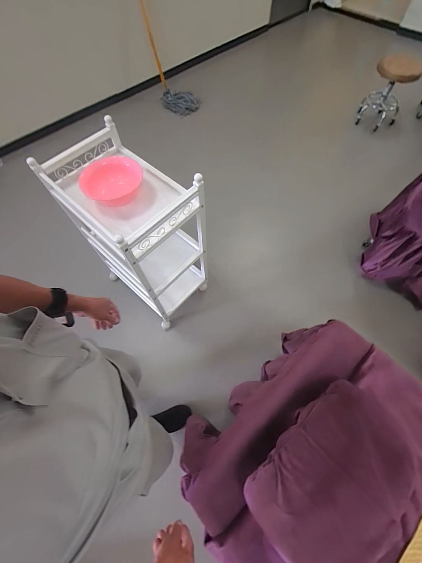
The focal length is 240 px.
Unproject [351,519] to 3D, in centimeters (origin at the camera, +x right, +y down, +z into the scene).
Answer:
(28.3, 47.8, 48.4)

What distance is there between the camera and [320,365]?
0.72m

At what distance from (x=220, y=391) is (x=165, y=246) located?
0.81 m

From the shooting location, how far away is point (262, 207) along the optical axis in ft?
5.67

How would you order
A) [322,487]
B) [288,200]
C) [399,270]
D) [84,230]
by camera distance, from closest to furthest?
[322,487] < [84,230] < [399,270] < [288,200]

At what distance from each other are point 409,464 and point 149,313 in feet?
4.03

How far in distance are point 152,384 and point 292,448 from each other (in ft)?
3.06

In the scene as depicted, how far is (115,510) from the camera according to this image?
88.0cm

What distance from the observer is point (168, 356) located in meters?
1.39

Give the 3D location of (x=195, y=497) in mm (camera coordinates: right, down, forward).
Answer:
(-37, 526, 587)

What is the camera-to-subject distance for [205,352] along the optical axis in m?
1.42

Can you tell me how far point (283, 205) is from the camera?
1.68 meters

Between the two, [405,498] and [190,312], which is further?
[190,312]

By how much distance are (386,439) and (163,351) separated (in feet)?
3.57

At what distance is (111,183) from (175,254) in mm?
398

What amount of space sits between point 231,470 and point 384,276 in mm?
1422

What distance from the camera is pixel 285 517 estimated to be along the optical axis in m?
0.49

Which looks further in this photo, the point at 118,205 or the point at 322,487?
the point at 118,205

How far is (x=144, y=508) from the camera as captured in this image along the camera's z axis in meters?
0.90

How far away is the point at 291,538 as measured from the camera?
1.577ft

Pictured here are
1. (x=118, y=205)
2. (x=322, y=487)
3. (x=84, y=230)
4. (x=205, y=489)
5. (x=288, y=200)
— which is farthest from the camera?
(x=288, y=200)

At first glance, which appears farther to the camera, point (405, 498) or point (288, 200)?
point (288, 200)

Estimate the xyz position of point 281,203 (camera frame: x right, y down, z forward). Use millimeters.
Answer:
(493, -542, 1680)
